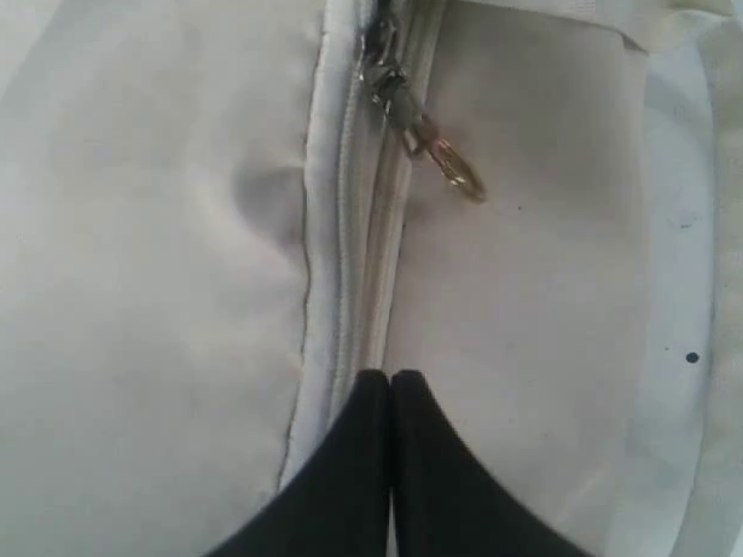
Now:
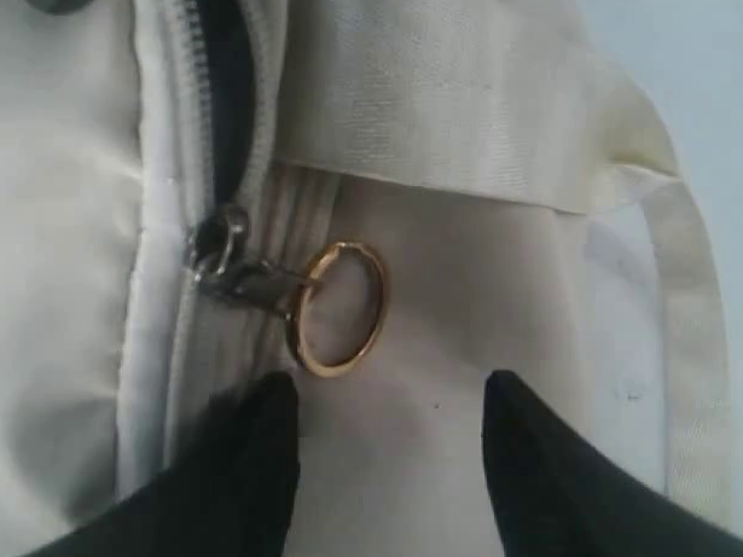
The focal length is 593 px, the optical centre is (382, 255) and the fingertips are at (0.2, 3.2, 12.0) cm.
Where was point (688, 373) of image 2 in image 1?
[736, 201]
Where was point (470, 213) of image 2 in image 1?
[553, 37]
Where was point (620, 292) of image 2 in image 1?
[676, 134]
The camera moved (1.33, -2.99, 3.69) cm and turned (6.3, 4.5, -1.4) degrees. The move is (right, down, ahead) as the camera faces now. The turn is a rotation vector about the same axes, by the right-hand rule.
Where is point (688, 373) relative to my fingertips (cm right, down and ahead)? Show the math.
Same point in image 1: (736, 201)
Lens distortion: small
Without the rotation = (736, 201) rotated by (-6.3, -4.5, 1.4) degrees = (675, 275)
Shift in y = 275 - 373 = -98 px
Pixels from centre = 275 - 255 = 20 px
Depth = (focal length * move down - pixels from centre * move ahead) / shift = (593 * (-2.99) - 20 * 3.69) / (-98) = (-1773.07 - 73.8) / (-98) = -1846.87 / (-98) = 18.8 cm
Right of the camera = (x - centre x) * depth / focal length = (688 - 382) * 18.8 / 593 = 9.7 cm
Down from the camera = (y - centre y) * depth / focal length = (373 - 255) * 18.8 / 593 = 3.7 cm
From the fingertips = (right, down, depth) - fingertips = (9.7, 3.7, 18.8) - (0.2, 3.2, 12.0) = (9.5, 0.5, 6.8) cm
Between the fingers? no
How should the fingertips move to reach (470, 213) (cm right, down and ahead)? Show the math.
Same point in image 1: (553, 37)
Lens distortion: small
Without the rotation = (553, 37) rotated by (-6.3, -4.5, 1.4) degrees = (503, 115)
Shift in y = 115 - 213 = -98 px
Pixels from centre = 115 - 255 = -140 px
Depth = (focal length * move down - pixels from centre * move ahead) / shift = (593 * (-2.99) - (-140) * 3.69) / (-98) = (-1773.07 - (-516.6)) / (-98) = -1256.47 / (-98) = 12.8 cm
Right of the camera = (x - centre x) * depth / focal length = (470 - 382) * 12.8 / 593 = 1.9 cm
Down from the camera = (y - centre y) * depth / focal length = (213 - 255) * 12.8 / 593 = -0.9 cm
From the fingertips = (right, down, depth) - fingertips = (1.9, -0.9, 12.8) - (0.2, 3.2, 12.0) = (1.7, -4.1, 0.8) cm
Between the fingers? no
